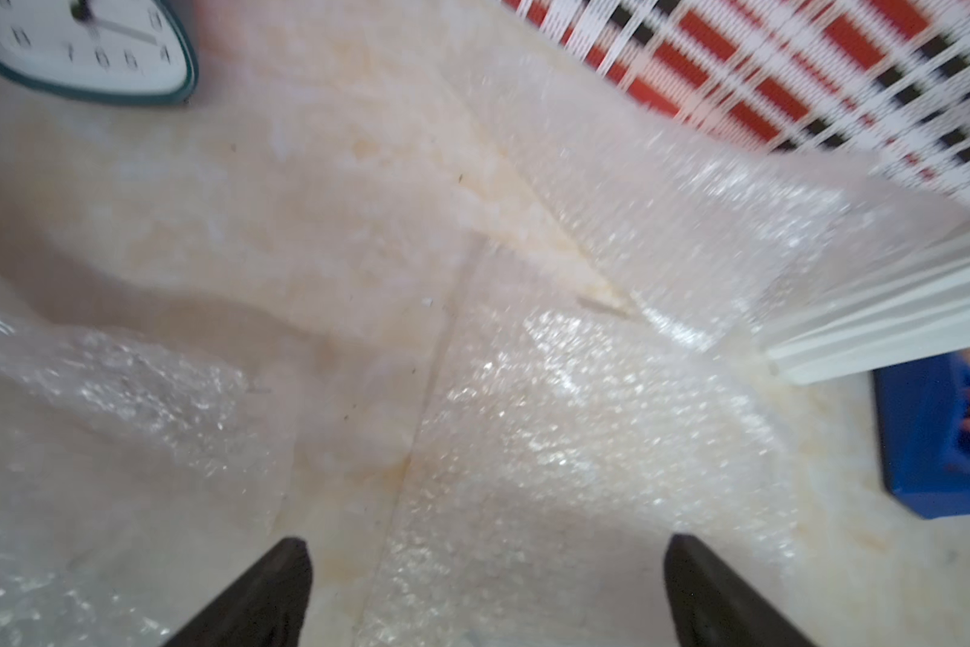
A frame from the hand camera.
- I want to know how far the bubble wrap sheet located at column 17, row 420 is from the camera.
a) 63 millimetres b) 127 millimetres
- b
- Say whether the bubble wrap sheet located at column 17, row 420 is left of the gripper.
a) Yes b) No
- a
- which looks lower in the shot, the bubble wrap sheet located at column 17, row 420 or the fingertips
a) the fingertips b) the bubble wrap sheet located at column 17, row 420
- a
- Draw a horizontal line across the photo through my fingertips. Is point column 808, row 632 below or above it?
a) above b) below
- b
